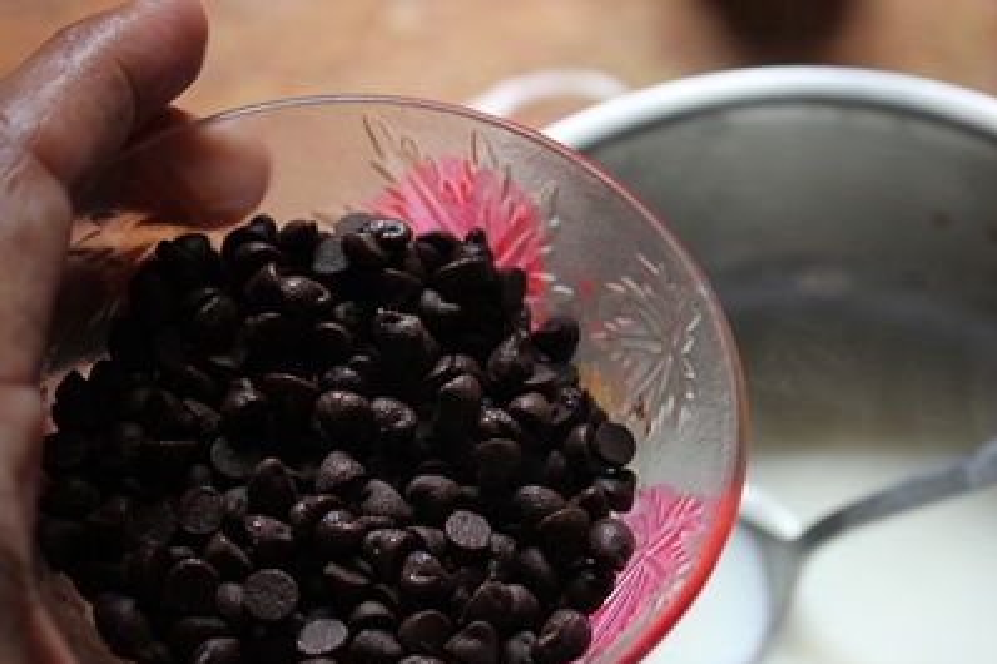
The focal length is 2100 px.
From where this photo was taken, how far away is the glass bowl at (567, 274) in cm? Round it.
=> about 36 cm
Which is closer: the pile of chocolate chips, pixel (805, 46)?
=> the pile of chocolate chips
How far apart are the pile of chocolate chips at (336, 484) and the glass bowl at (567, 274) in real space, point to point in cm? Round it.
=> about 6 cm
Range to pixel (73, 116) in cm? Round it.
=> about 33 cm
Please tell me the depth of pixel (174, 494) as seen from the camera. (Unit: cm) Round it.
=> about 32 cm
